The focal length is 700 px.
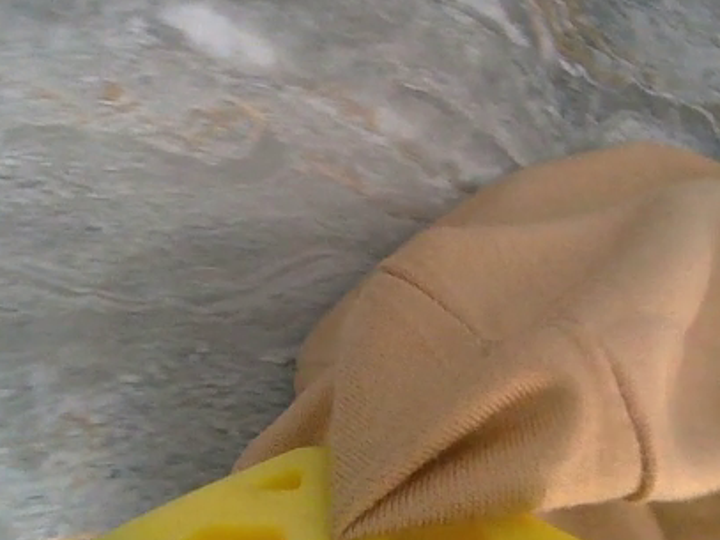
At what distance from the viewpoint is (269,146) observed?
192 mm

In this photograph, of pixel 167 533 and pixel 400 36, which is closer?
pixel 167 533

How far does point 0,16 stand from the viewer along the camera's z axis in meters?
0.160

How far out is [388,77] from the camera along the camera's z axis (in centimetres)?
20.6

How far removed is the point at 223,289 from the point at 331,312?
1.24 inches

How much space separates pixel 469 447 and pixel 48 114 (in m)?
0.139

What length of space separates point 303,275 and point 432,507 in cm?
13.0

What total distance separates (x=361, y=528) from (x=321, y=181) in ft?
0.456

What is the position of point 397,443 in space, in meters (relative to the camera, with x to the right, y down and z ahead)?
(0.004, 0.019, 0.077)

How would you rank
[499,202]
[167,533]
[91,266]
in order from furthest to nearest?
[499,202] > [91,266] > [167,533]

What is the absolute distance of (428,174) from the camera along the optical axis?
21.4cm

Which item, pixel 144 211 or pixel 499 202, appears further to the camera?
pixel 499 202

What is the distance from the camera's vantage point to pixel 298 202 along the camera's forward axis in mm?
197

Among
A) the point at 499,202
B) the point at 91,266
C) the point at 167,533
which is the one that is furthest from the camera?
the point at 499,202

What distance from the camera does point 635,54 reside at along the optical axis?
0.246 metres

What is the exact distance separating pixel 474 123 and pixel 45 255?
133 millimetres

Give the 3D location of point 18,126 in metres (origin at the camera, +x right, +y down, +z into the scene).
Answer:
(-0.084, -0.035, 0.164)

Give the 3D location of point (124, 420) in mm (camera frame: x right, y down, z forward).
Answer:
(-62, 39, 181)

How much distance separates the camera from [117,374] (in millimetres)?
179

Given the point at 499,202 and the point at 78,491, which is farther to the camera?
the point at 499,202

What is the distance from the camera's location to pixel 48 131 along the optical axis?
0.167 metres

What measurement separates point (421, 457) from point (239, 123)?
0.438 ft

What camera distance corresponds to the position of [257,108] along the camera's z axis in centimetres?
18.9
